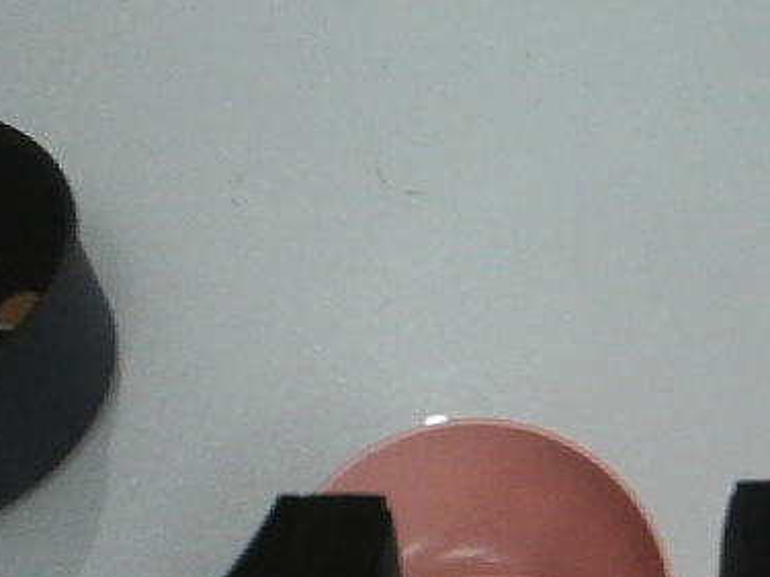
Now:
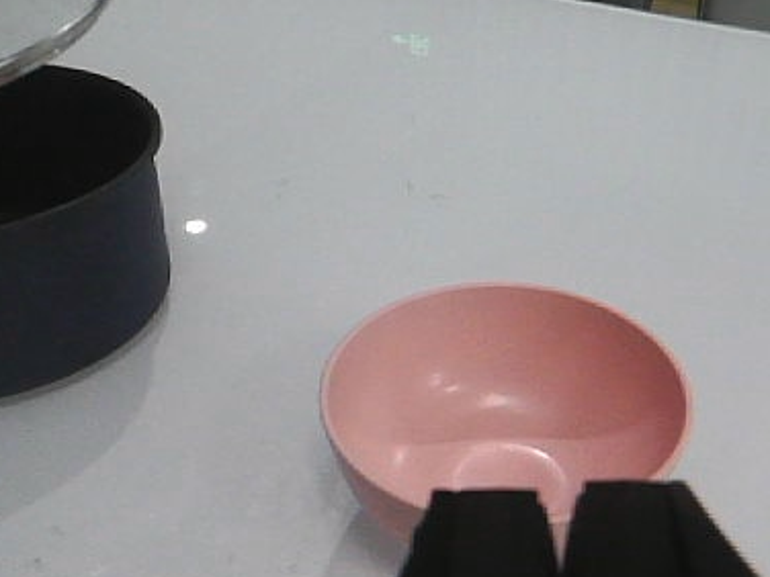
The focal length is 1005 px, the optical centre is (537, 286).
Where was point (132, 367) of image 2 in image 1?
[82, 474]
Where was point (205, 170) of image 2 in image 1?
[148, 161]
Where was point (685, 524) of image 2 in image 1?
on the gripper
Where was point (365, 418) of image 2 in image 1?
out of view
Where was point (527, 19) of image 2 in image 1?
out of view
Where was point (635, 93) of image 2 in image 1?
out of view
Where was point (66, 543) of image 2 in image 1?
out of view
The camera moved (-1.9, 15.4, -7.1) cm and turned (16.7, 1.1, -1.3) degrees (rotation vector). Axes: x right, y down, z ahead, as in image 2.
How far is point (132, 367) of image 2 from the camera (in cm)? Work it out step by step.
In image 1: (82, 474)
Lens distortion: small
Without the rotation = (82, 474) rotated by (-16.7, -1.1, 1.3) degrees = (1, 796)
Parallax in y = 796 - 367 = 429 px
Pixels from centre = 796 - 286 = 510 px
Depth = (focal length × move down - pixels from centre × move ahead) / parallax = (1005 × 15.4 - 510 × (-7.1)) / 429 = (15477 - (-3621)) / 429 = 19098 / 429 = 44.5 cm
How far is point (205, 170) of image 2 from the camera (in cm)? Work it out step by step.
In image 1: (148, 161)
Lens distortion: small
Without the rotation = (148, 161) rotated by (-16.7, -1.1, 1.3) degrees = (123, 447)
Parallax in y = 447 - 170 = 277 px
Pixels from centre = 447 - 286 = 161 px
Depth = (focal length × move down - pixels from centre × move ahead) / parallax = (1005 × 15.4 - 161 × (-7.1)) / 277 = (15477 - (-1143.1)) / 277 = 16620.1 / 277 = 60.0 cm
